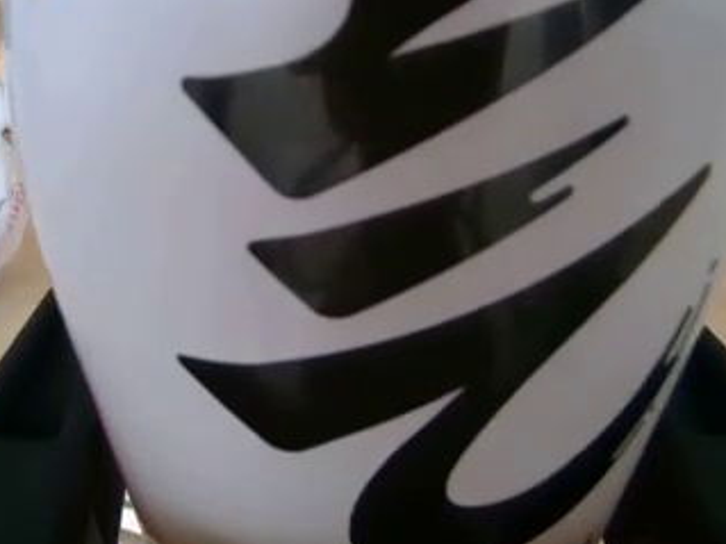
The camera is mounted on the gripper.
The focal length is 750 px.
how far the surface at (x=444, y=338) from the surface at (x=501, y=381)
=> roughly 0.7 centimeters
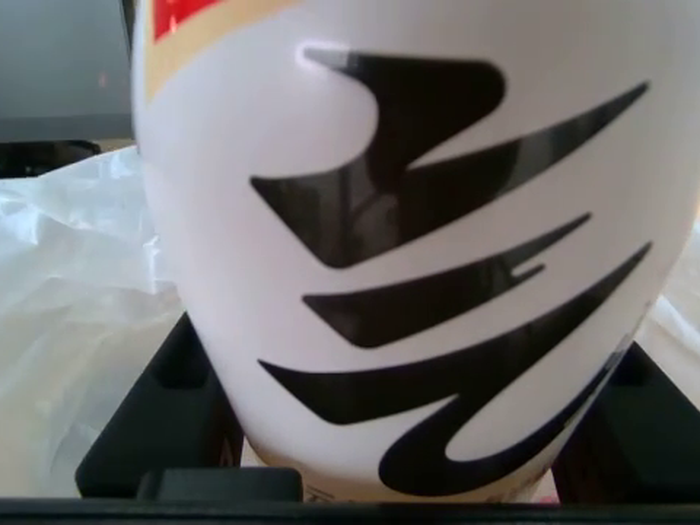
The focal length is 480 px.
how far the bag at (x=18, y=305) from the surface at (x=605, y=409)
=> roughly 12.4 centimeters
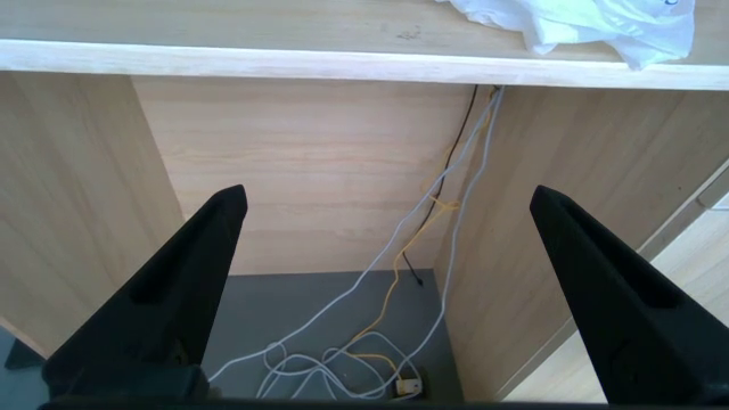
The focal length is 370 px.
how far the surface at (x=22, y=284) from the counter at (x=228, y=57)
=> roughly 42.4 centimeters
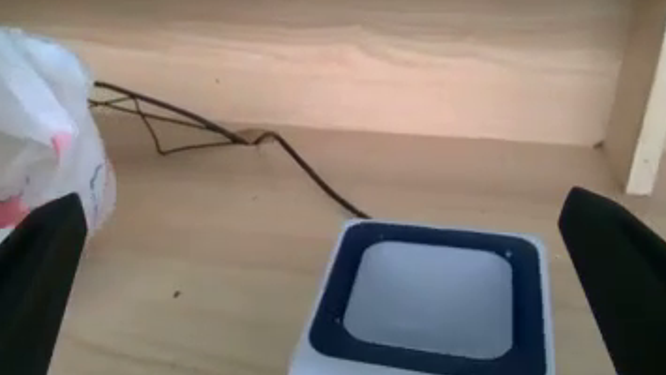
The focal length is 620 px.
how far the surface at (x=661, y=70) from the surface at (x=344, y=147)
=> roughly 24.7 centimeters
